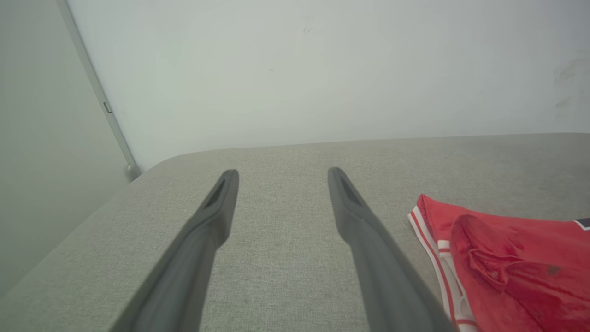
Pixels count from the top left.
### depth of the surface at (114, 122)
[centimetres]
76.0 centimeters from the camera.

### Which sits further from the lens, the surface at (254, 162) or the surface at (251, 128)?
Looks like the surface at (251, 128).

### How far do you reckon the surface at (114, 122) is from the surface at (254, 162) in centimetres?
Around 62.8 centimeters, point to point.

### With the surface at (294, 322) as zero, what's the depth of the surface at (543, 178) in centimetres?
12.5 centimeters farther.

### Estimate the distance from the camera to the surface at (542, 189). [centimetres]
29.9 centimeters, roughly.

### Judge whether the surface at (492, 280) lies more than 36 centimeters away from the camera. Yes or no?
no

### From the surface at (542, 189), how far is the surface at (492, 280) in centimetres?
My estimate is 24.1 centimeters.

